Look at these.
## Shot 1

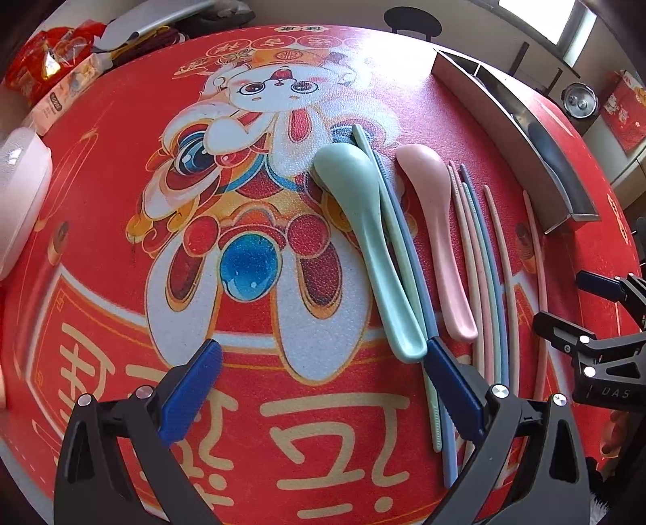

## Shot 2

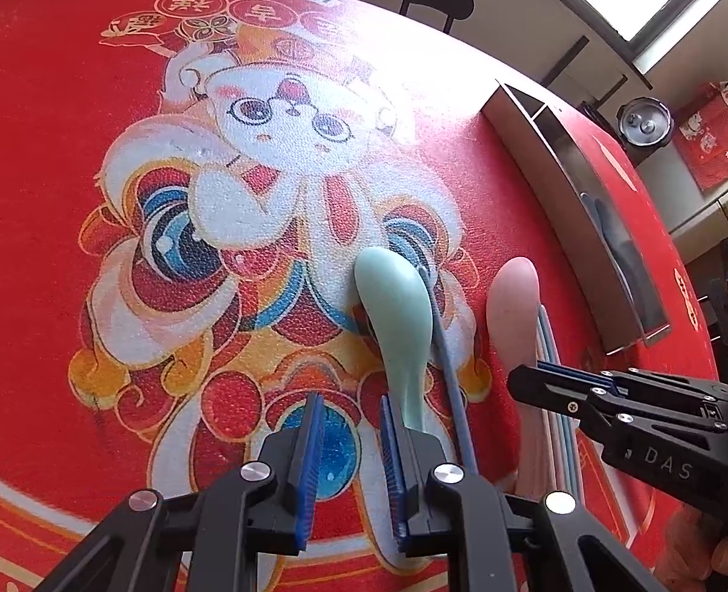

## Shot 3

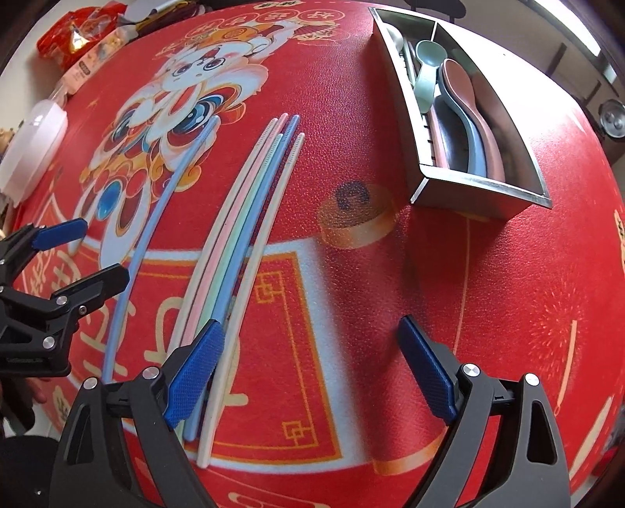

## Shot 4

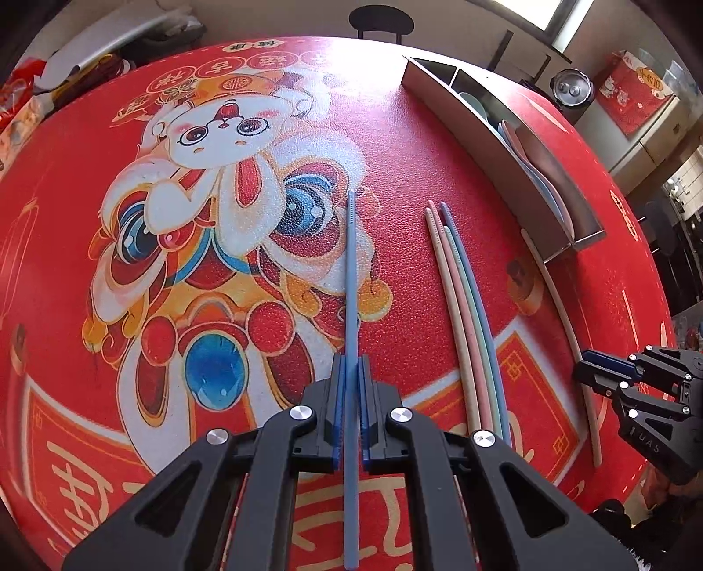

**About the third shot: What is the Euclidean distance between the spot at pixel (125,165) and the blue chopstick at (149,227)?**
91 mm

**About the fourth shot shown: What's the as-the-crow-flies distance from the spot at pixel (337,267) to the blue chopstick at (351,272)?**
8 mm

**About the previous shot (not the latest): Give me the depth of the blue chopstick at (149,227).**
143 mm

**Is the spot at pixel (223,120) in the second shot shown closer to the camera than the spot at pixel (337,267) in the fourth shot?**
No

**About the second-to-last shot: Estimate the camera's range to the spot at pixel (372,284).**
123 mm

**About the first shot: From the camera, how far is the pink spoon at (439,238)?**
136 mm

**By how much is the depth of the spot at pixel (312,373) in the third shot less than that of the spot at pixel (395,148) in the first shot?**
57 mm

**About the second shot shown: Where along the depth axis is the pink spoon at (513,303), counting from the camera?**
190 mm

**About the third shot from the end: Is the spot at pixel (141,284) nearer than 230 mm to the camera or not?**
Yes

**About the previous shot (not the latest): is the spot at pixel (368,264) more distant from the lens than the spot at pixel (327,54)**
No

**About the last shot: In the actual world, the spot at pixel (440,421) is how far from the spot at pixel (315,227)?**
131 mm

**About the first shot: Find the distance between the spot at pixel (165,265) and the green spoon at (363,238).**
117 mm

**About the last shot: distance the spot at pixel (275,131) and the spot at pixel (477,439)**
235 mm

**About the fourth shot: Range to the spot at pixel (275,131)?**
187 mm

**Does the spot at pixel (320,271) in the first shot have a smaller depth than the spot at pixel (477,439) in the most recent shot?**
No

